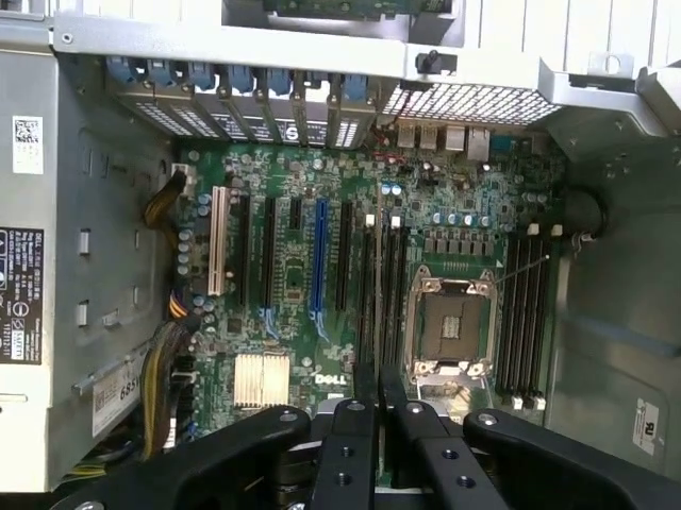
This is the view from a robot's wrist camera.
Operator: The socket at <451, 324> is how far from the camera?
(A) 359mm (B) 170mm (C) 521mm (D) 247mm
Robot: (A)
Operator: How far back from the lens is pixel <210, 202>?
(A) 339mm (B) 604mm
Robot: (A)
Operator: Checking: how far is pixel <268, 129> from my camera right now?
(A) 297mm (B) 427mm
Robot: (A)
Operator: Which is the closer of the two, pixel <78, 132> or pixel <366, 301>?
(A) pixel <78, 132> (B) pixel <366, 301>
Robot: (A)
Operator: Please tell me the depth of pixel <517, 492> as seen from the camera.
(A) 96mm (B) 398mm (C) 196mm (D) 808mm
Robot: (A)
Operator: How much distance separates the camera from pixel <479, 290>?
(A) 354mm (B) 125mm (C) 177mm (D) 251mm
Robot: (A)
